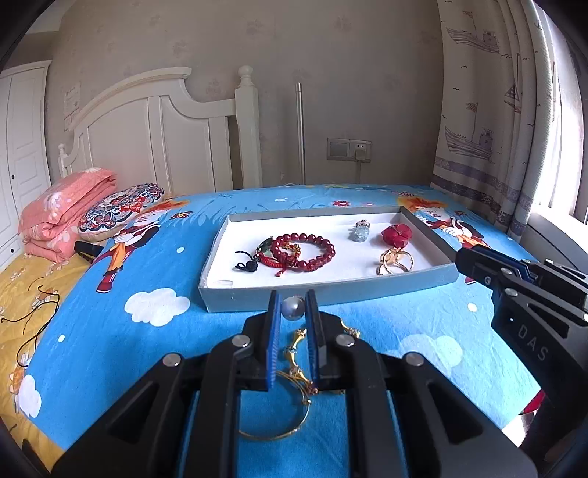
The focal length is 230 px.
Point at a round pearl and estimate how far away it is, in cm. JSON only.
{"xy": [293, 308], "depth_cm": 11.5}
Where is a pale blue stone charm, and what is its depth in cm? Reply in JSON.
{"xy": [360, 232], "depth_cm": 31.4}
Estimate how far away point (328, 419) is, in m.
0.12
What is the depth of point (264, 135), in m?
0.82
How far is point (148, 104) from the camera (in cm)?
72.8
